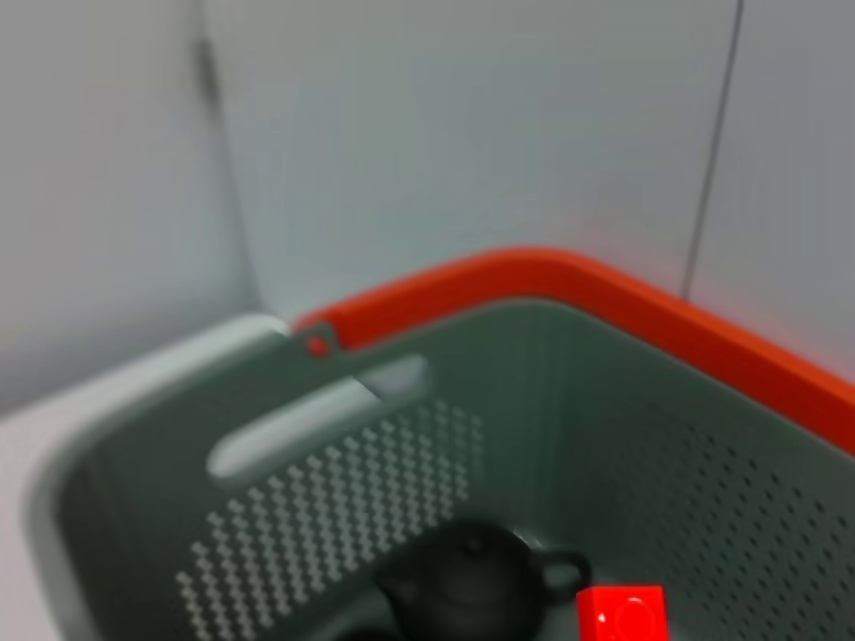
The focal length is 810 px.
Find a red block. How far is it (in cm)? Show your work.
Pixel: (616, 613)
Edge pixels: (577, 612), (664, 612)
Span in the image = 664 - 577 = 87 px
Actual span: about 2.1 cm
Depth = focal length * actual span / span in the image = 810 * 2.1 / 87 = 19.6 cm
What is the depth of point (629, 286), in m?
0.356
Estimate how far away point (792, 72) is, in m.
0.290
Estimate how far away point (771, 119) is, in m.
0.303
